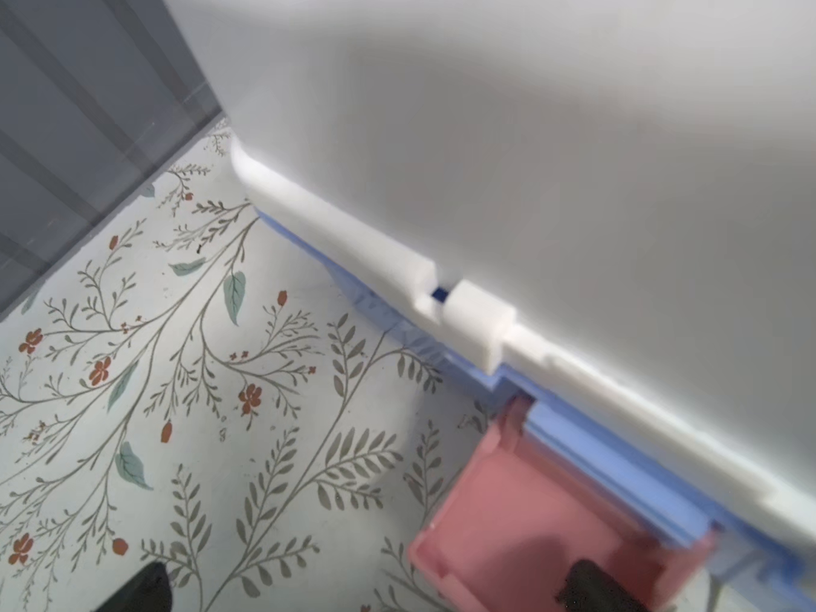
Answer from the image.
Along the approach vector, what's the offset from the TCP to the pink latch seen at x=533, y=528? 0.5 centimeters.
sideways and vertical correction to aim the gripper at the pink latch seen at x=533, y=528? Right by 3.9 centimeters, up by 1.1 centimeters.
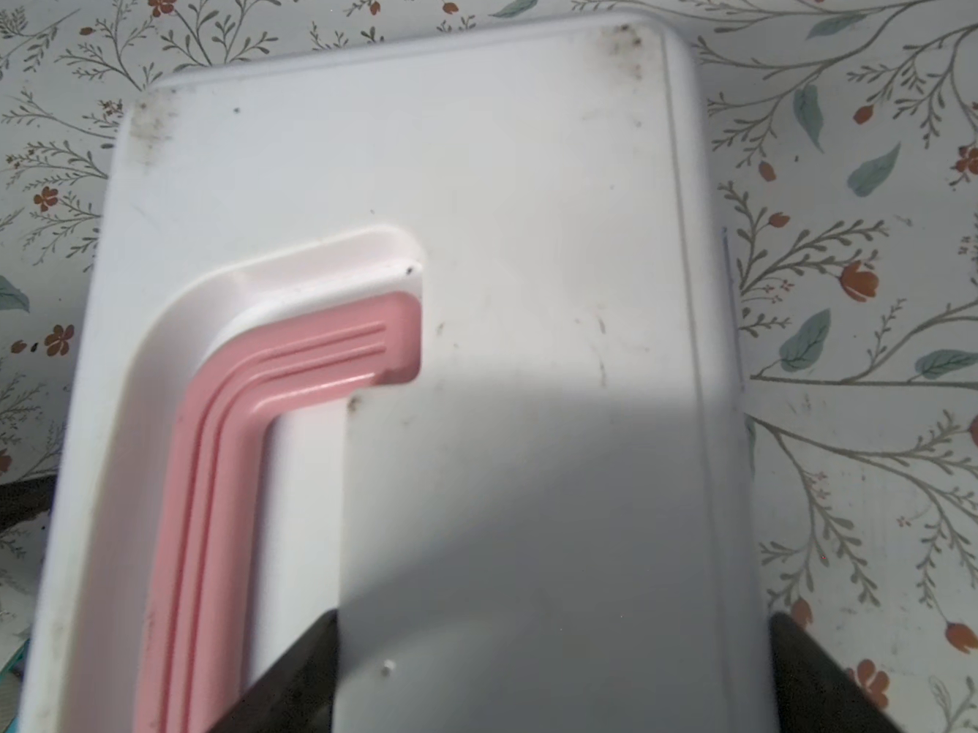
Along the approach vector, what's the offset from the TCP to the pink handle seen at x=219, y=511? 1.4 centimeters.
sideways and vertical correction to aim the gripper at the pink handle seen at x=219, y=511? Left by 6.7 centimeters, up by 1.8 centimeters.
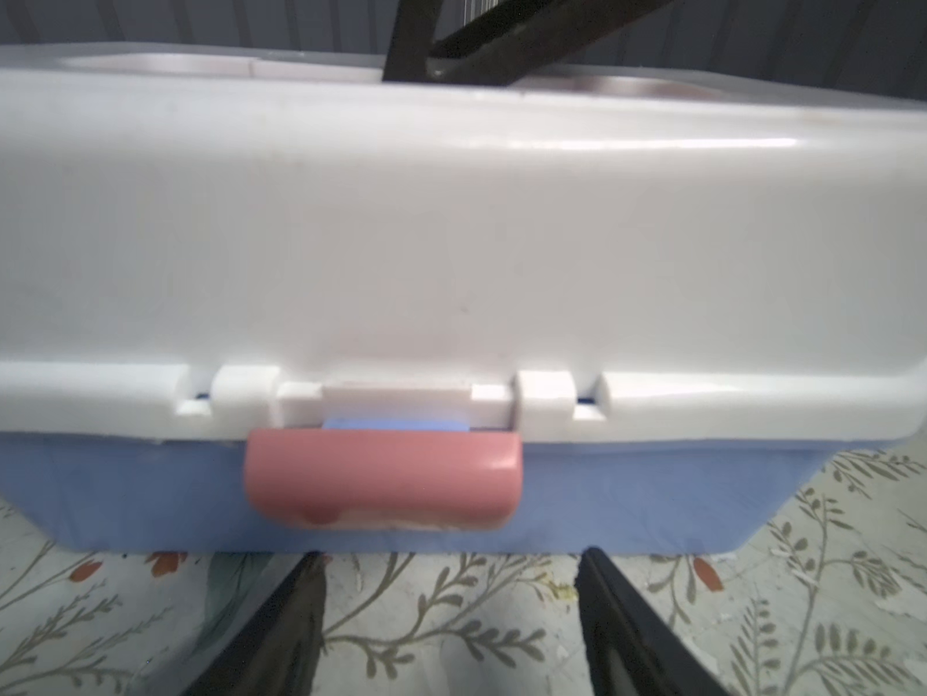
sideways and vertical correction to aim the gripper at the pink latch seen at x=382, y=482? Left by 1.2 centimeters, up by 3.4 centimeters.
